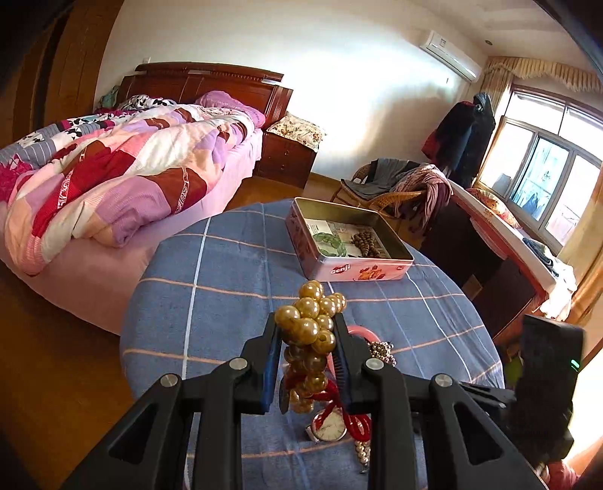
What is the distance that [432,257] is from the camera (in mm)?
1621

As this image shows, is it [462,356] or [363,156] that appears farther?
[363,156]

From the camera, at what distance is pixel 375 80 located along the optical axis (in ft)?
6.031

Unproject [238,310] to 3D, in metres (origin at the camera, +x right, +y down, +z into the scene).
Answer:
(-0.072, 0.055, 0.242)

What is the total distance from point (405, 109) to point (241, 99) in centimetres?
176.2

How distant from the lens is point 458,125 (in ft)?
5.195

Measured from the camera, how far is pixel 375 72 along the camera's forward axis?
69.89 inches

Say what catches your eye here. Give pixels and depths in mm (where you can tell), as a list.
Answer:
- open pink tin (349, 241)
- gold bead necklace (309, 320)
- white dial (330, 426): 160 mm
- blue checked tablecloth (234, 271): 281 mm
- red tassel (332, 396)
- bed (113, 177)

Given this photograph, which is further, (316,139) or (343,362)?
(316,139)

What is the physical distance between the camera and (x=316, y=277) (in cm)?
32.0

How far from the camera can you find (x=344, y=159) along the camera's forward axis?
2.414m

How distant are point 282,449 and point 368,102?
2.712 m

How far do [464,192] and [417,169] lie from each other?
50.1cm

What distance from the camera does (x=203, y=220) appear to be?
332 mm

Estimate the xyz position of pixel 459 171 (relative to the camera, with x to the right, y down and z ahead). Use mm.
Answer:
(1509, -858, 1769)

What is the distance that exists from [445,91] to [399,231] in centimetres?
214.6

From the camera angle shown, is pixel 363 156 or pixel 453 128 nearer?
pixel 453 128

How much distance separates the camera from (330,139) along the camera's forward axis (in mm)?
2268
